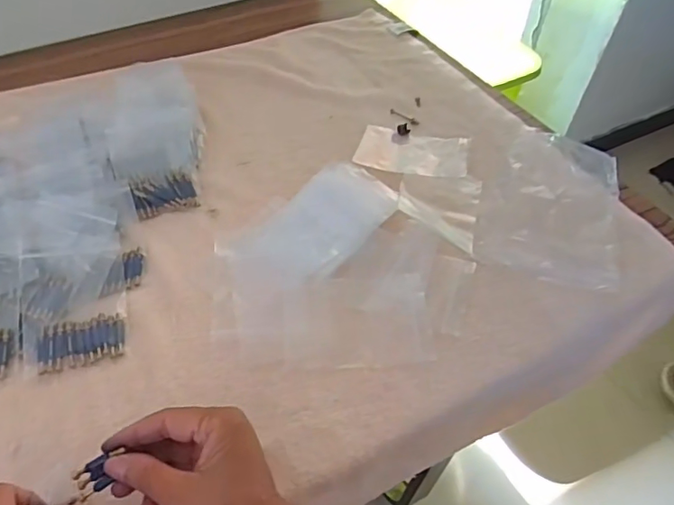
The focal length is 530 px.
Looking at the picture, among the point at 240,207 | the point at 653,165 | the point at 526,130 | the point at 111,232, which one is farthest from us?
the point at 653,165

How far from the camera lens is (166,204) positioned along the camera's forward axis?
52.7cm

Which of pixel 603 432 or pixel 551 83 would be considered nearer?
pixel 603 432

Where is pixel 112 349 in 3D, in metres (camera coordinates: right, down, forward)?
(-0.181, 0.078, 0.424)

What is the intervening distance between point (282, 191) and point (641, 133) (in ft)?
5.75

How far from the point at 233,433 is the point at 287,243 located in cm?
20.4

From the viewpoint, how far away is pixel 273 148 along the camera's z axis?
1.972ft

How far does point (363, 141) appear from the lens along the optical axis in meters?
0.61

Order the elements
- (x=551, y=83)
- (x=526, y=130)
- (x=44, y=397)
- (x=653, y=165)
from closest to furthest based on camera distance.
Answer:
(x=44, y=397) → (x=526, y=130) → (x=551, y=83) → (x=653, y=165)

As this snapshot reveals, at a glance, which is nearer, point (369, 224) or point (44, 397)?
point (44, 397)

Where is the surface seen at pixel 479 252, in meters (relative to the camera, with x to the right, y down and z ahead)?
(0.132, 0.000, 0.501)

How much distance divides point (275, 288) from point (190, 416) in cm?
15.5

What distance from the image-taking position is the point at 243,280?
467mm

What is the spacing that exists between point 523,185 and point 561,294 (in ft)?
0.41

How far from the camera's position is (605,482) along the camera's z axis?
3.840 ft

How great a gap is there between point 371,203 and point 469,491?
85.2cm

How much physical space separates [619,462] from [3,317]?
46.95 inches

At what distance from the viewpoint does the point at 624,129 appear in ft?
6.17

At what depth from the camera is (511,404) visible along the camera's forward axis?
0.46 m

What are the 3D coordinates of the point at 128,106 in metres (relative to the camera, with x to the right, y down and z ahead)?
(-0.228, -0.160, 0.577)

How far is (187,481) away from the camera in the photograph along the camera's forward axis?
1.020ft

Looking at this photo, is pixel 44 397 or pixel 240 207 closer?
pixel 44 397

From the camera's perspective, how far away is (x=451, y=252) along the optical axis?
0.50 meters
